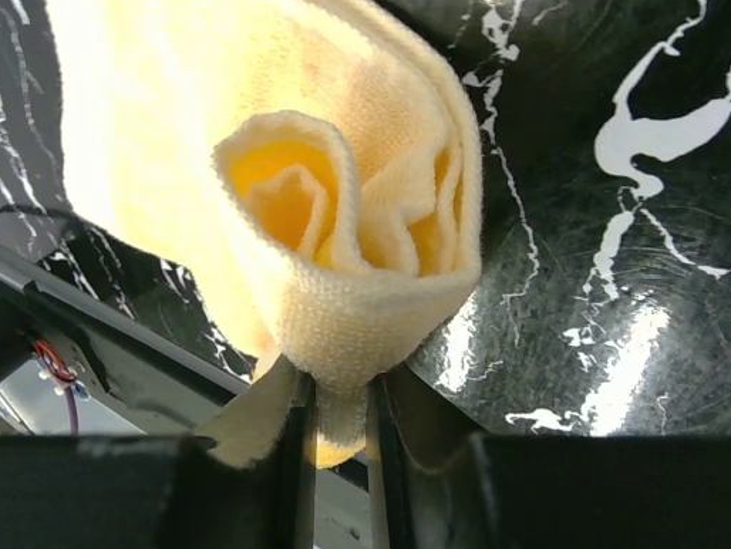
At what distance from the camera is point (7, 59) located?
0.227 meters

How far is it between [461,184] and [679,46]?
0.047 m

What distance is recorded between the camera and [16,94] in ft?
0.790

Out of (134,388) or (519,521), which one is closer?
(519,521)

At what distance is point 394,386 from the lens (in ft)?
0.330

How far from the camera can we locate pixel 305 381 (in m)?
0.103

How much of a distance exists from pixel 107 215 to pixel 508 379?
15.9 cm

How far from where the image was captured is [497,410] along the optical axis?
19.3 cm

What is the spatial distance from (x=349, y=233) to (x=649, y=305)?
0.256ft

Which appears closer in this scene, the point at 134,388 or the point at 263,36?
the point at 263,36

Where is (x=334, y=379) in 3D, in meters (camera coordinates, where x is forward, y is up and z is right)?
(0.113, -0.021, -0.006)

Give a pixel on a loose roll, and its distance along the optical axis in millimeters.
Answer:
(343, 202), 114 millimeters

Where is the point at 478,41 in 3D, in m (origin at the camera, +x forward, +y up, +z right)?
(0.119, 0.050, 0.024)

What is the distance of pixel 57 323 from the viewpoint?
395 mm

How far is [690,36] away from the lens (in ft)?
0.322

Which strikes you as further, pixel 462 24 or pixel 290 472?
pixel 462 24

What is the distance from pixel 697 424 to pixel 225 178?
0.136 m

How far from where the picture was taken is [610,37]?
0.105 meters
